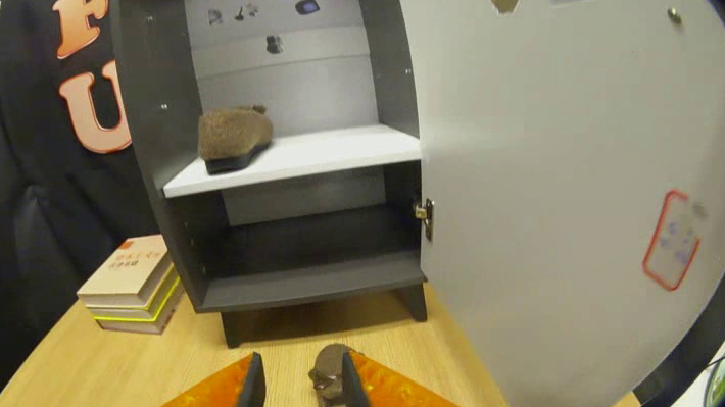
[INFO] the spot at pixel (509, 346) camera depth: 26.9 cm
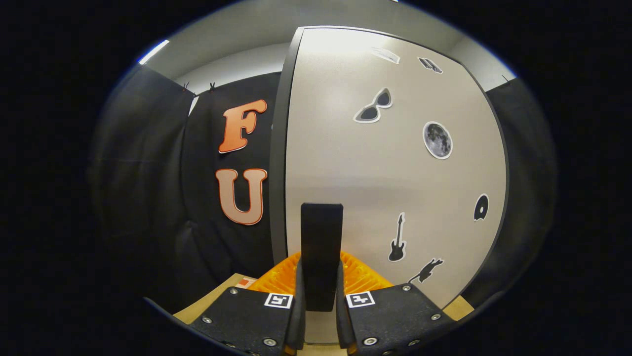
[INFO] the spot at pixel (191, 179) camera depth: 63.6 cm
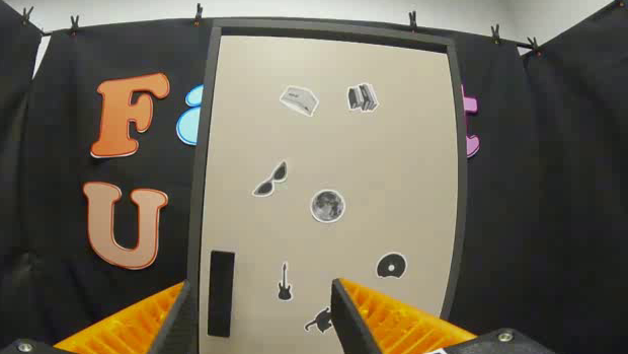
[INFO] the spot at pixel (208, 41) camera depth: 92.7 cm
